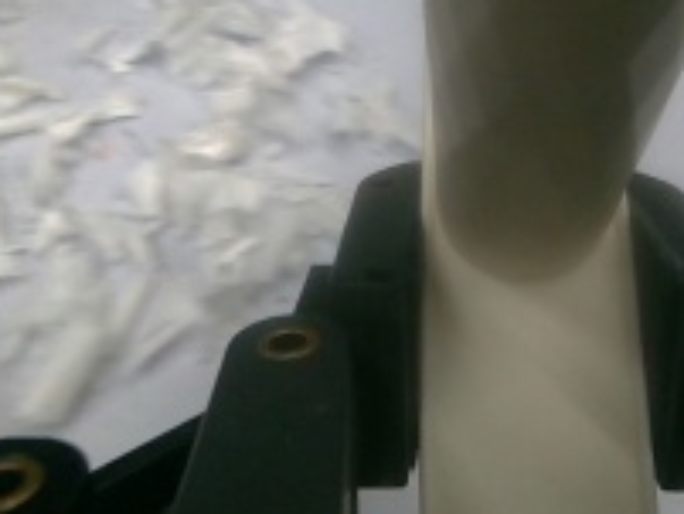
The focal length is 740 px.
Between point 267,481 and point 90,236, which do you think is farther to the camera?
point 90,236

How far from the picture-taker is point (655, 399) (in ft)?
0.265

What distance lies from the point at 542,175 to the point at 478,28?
0.76 inches

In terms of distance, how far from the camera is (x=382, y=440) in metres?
0.080

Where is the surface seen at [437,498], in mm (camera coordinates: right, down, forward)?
(10, 25, 77)

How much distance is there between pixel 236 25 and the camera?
0.316 metres

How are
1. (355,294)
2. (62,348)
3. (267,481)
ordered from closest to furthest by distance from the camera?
(267,481), (355,294), (62,348)

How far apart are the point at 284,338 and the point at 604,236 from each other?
1.71 inches

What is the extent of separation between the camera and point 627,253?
9.0 cm

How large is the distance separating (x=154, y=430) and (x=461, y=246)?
0.497ft

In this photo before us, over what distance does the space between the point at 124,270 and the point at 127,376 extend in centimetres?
3.7

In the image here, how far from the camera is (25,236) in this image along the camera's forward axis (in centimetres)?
25.3

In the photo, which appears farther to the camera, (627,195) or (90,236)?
(90,236)

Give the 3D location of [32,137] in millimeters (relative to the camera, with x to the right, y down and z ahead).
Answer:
(-106, -42, 275)

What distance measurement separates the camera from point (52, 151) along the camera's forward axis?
0.272m

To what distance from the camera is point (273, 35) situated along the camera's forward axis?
0.314 metres

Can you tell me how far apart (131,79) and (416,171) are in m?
0.212

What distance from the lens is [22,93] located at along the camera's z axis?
0.286 m

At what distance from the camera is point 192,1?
32.2 centimetres

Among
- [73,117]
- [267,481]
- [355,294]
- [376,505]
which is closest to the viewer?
[267,481]

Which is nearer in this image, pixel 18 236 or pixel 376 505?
pixel 376 505

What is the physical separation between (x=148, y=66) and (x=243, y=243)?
9.3cm

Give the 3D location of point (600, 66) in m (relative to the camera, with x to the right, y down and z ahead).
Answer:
(0.024, -0.018, 0.066)
